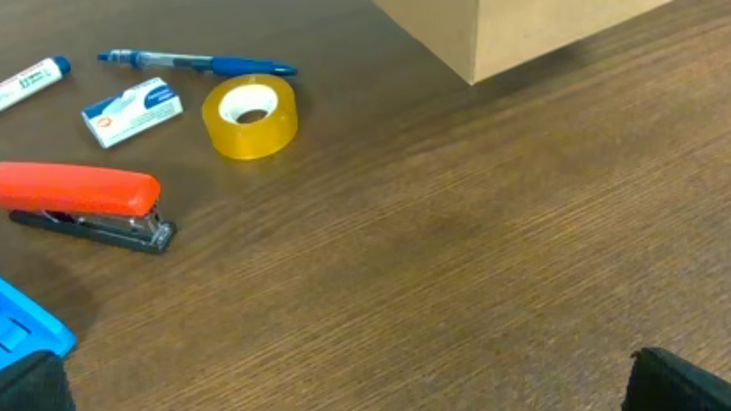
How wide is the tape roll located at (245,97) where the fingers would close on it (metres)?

approximately 0.050 m

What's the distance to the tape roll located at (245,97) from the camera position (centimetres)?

approximately 33.6 cm

